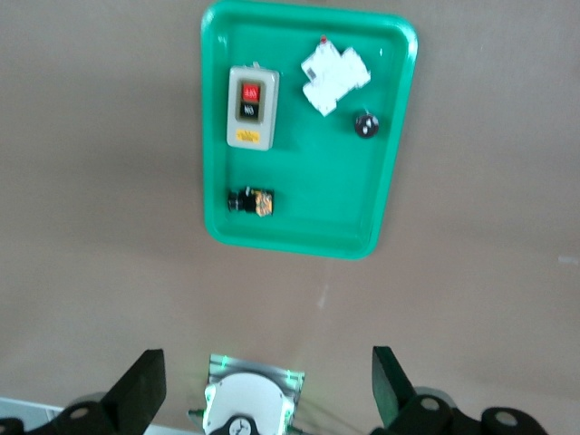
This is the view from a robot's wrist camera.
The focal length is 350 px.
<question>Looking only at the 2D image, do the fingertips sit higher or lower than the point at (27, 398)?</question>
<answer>The fingertips are higher in the 2D image.</answer>
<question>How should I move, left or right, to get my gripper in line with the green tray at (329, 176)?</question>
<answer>Right, no doubt.</answer>
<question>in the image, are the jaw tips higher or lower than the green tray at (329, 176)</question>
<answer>In the image, the jaw tips appear lower than the green tray at (329, 176).</answer>
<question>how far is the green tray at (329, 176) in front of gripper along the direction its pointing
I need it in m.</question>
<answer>Estimated 0.365 metres.</answer>
